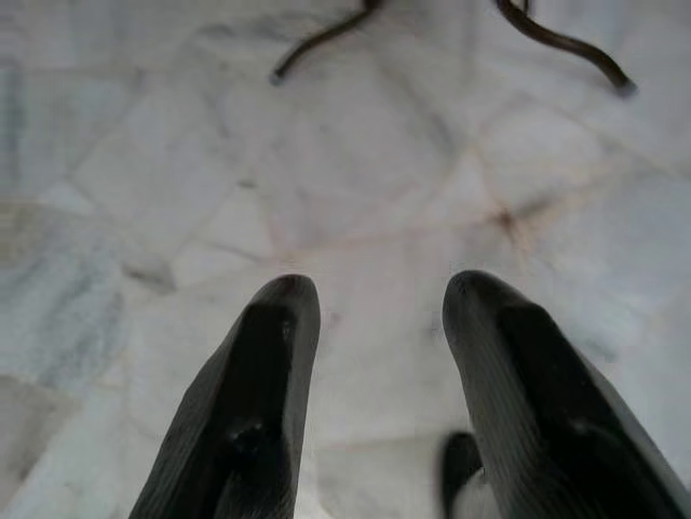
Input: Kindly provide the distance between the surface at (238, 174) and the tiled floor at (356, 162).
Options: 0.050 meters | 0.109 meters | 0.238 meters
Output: 0.238 meters
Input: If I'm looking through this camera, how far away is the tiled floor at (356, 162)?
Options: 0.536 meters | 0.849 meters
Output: 0.849 meters
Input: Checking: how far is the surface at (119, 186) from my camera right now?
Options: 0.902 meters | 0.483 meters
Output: 0.902 meters
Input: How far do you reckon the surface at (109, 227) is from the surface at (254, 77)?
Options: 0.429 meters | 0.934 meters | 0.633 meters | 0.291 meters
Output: 0.429 meters
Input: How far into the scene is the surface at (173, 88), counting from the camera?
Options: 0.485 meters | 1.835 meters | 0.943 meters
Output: 0.943 meters
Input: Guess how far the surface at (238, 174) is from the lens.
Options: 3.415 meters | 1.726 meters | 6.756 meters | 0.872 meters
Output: 0.872 meters
